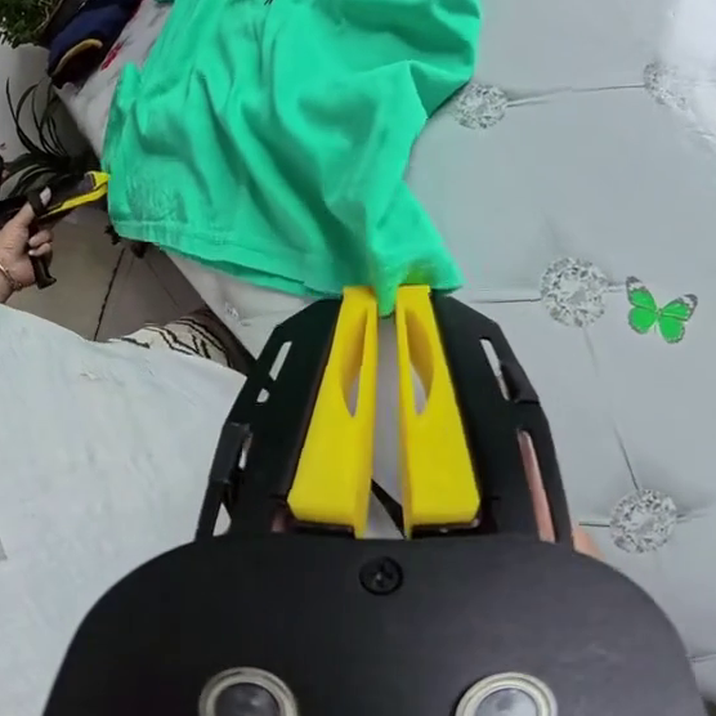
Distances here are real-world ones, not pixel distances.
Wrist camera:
[request] So how far is the spot at pixel (452, 198) from the spot at pixel (577, 189)?
[reply] ~7.2 cm
[request] Depth to the spot at pixel (644, 265), please.
[reply] ~14.7 cm
[request] Hey, which is nearer the camera, the spot at pixel (330, 451) or the spot at pixel (577, 189)?
[reply] The spot at pixel (330, 451)
[request] How long would a straight line from the spot at pixel (207, 23) to the spot at pixel (330, 451) be?
[reply] ~57.0 cm
[request] I need to know: is the spot at pixel (452, 198) over 8.5 cm from the camera? Write 1 for yes and 0 for no.
[reply] 1
[request] Estimate, in the real 3D scene, the distance from the spot at pixel (489, 403) to the spot at pixel (629, 92).
[reply] ~21.5 cm
[request] Is the spot at pixel (629, 92) further away from the camera than the spot at pixel (489, 403)? Write 1 for yes and 0 for no.
[reply] 1
